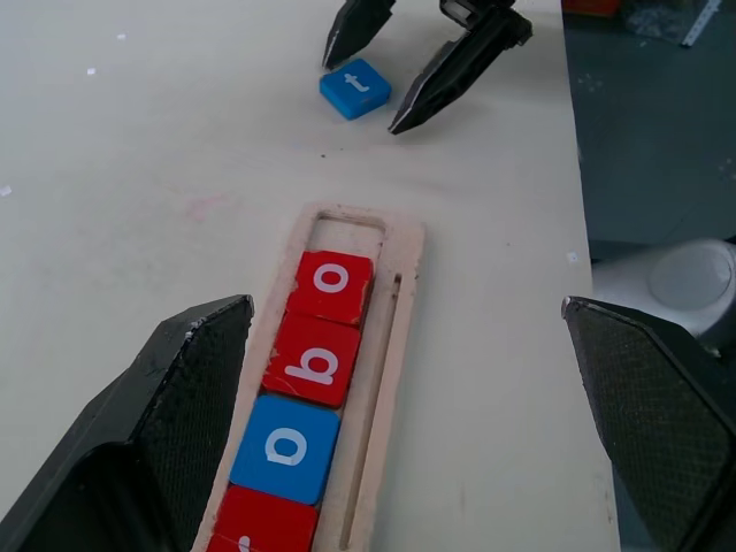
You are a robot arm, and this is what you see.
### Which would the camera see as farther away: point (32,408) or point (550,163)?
point (550,163)

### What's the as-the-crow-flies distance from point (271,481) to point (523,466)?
88 mm

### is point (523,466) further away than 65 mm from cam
yes

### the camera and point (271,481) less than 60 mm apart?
no

